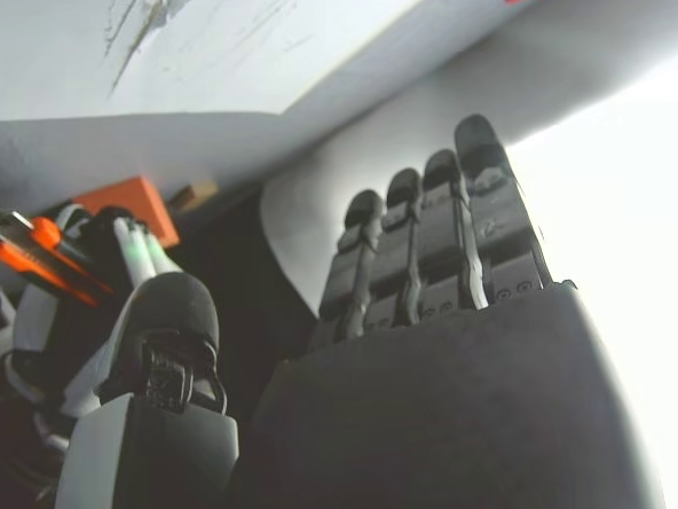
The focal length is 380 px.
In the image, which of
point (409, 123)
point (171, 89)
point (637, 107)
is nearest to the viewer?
point (171, 89)

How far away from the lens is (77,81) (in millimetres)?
175

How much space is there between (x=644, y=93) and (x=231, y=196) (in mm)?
500

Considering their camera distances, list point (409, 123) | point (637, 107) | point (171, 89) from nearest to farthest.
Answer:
point (171, 89), point (637, 107), point (409, 123)

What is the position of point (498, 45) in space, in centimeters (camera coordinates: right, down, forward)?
(15.2, -19.9, 35.8)

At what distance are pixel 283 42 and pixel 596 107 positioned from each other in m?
0.276

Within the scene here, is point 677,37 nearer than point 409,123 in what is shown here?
Yes

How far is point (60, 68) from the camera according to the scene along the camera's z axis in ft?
0.528

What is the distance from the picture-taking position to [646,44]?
0.285 m

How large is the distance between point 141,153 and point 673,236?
45.2 cm

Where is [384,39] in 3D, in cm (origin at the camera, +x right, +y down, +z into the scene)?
(3.2, -15.0, 26.8)

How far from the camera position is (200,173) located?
41.0cm

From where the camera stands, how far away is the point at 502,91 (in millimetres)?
364

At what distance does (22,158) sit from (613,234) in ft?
1.532

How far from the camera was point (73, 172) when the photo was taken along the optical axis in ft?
0.897

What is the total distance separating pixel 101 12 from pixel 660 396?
1.745 feet

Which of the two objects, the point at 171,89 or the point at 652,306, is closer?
the point at 171,89

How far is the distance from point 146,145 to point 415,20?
0.207m

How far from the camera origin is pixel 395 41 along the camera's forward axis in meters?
0.282

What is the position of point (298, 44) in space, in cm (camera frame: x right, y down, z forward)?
(-2.3, -12.1, 22.5)

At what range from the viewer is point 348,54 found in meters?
0.268

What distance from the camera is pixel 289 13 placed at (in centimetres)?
19.1
